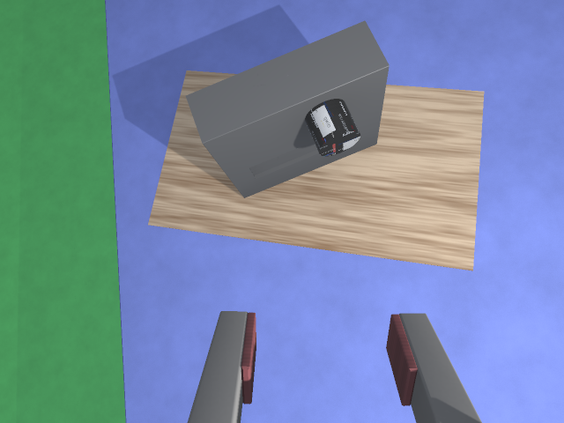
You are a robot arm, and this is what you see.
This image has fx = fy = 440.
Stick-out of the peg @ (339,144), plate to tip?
3.5 cm

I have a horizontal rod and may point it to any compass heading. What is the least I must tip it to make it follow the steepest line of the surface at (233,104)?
0°

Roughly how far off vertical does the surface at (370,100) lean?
0°

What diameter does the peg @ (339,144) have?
4.1 cm

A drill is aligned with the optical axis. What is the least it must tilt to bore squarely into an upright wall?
72°

